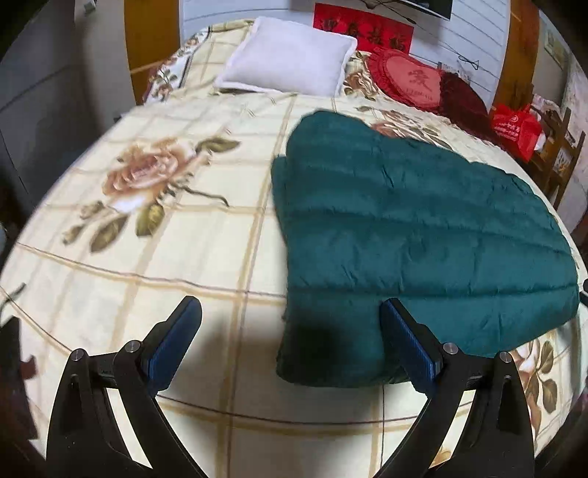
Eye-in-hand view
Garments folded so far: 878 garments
**Question:** If I'm looking through this camera, how far away is the red heart cushion located at (408, 79)? No need to be exact. Write numbers in words.
**Answer:** Twenty-nine inches

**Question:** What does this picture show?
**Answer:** A dark teal quilted item lies on a bed with a cream floral cover, with cushions at the far end and black gripper fingers in front.

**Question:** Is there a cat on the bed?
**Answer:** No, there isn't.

**Question:** distance from the cream floral bedspread located at (154, 250) to point (415, 322)? No need to be exact. Write numbers in words.
**Answer:** Nine inches

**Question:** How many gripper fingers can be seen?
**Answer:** Two gripper fingers can be seen.

**Question:** Point (275, 103) from the white pillow located at (290, 61), distance? No need to be exact. Write numbers in words.
**Answer:** Nine inches

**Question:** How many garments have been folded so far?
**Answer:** 878 garments

